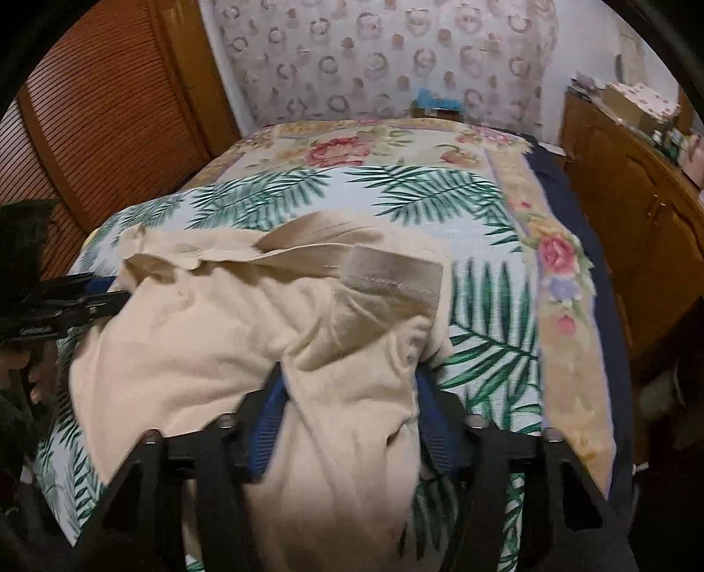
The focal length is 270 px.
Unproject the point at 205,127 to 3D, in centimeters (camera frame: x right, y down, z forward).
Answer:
(-73.0, -87.0, 103.0)

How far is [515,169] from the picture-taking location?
0.749m

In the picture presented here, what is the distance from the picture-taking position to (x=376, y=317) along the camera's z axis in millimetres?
115

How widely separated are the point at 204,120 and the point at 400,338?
1.524 metres

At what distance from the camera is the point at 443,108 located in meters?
1.300

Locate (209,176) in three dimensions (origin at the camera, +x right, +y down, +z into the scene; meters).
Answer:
(-0.589, -0.522, 0.953)

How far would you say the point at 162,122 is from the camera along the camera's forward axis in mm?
786

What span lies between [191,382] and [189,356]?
14mm

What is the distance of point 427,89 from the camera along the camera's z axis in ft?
4.384

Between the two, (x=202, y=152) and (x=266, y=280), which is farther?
(x=202, y=152)

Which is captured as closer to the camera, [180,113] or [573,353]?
[573,353]

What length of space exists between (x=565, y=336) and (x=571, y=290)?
0.436 ft

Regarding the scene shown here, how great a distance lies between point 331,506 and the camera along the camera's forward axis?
7.9 centimetres

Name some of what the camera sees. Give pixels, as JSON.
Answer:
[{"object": "slatted wooden door", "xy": [97, 122]}]

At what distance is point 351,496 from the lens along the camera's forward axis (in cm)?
8.2

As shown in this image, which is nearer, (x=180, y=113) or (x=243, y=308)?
(x=243, y=308)

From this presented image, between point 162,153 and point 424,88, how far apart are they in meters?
1.573

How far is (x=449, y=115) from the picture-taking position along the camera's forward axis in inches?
50.23
